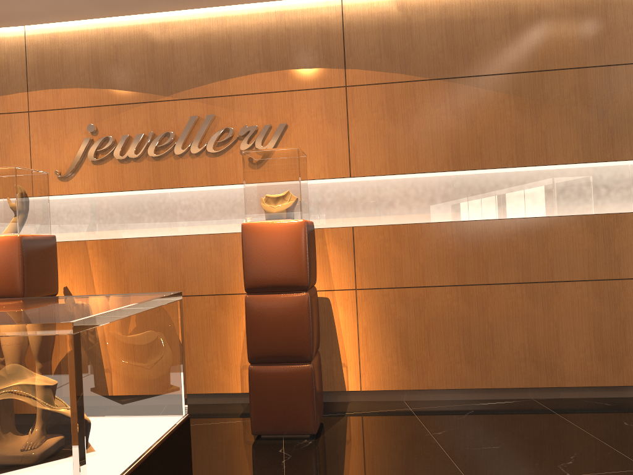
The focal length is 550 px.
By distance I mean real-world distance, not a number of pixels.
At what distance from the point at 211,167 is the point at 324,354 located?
1819mm

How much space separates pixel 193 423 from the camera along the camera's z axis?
4.18 m

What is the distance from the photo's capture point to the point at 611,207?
14.0ft

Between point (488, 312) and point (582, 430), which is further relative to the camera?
point (488, 312)

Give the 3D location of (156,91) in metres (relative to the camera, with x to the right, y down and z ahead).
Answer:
(-1.37, -1.24, 4.67)

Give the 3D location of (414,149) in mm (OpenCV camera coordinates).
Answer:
(792, -712, 4433)

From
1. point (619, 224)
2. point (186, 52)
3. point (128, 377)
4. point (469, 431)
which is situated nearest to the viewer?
point (128, 377)

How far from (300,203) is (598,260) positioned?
7.88 feet

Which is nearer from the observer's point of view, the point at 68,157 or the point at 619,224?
the point at 619,224

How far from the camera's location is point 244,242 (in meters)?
3.76

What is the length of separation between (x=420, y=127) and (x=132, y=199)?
8.20 ft

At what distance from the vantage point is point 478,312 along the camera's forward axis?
438 centimetres

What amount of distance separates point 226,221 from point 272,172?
999mm

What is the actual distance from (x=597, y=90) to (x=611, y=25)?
20.1 inches

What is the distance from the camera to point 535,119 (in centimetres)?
433

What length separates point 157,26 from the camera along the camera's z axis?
4.67m

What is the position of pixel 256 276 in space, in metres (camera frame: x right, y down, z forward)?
(-0.41, 0.27, 3.75)

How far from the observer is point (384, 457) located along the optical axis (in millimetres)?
3373

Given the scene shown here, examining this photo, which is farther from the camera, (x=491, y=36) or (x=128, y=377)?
(x=491, y=36)

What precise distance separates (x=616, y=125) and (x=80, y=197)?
175 inches

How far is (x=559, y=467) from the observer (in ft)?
10.2

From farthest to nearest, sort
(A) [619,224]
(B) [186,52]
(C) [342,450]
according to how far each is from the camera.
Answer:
1. (B) [186,52]
2. (A) [619,224]
3. (C) [342,450]

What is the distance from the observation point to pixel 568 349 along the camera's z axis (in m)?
4.31
